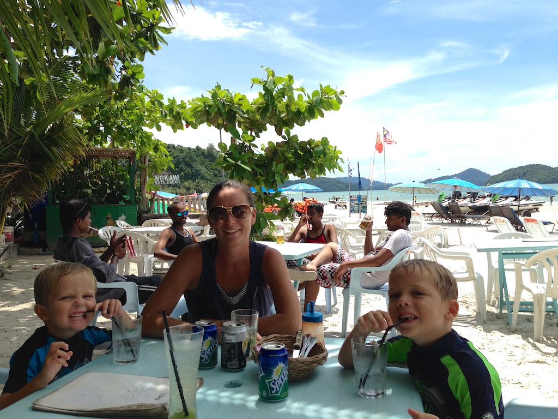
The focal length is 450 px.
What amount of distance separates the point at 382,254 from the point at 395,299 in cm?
276

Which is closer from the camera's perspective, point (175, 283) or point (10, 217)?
point (175, 283)

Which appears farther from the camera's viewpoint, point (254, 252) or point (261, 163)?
point (261, 163)

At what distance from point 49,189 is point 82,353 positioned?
9064 mm

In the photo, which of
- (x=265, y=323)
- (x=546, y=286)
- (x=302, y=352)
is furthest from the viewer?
(x=546, y=286)

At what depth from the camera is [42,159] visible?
5855mm

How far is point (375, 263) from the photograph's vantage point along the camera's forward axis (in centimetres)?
419

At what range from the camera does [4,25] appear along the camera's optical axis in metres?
2.08

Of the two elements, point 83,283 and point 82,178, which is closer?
point 83,283

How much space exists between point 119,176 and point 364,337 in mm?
10594

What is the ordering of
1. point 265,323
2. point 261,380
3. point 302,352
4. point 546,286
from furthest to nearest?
point 546,286 > point 265,323 > point 302,352 > point 261,380

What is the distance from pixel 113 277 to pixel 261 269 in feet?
6.53

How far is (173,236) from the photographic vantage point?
5.38 m

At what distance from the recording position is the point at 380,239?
26.7 feet

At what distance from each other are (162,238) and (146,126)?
4.61 m

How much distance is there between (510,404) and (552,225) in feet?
59.0

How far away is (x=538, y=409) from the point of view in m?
1.36

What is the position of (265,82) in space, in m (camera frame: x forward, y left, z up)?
(5.26, 0.16, 1.47)

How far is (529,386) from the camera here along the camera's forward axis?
311 centimetres

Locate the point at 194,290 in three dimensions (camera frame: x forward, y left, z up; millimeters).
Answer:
(2033, 377, -362)

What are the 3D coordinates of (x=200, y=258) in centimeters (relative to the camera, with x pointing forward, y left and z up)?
(200, 35, -22)

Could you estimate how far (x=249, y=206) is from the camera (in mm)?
2115

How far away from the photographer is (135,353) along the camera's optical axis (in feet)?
5.01
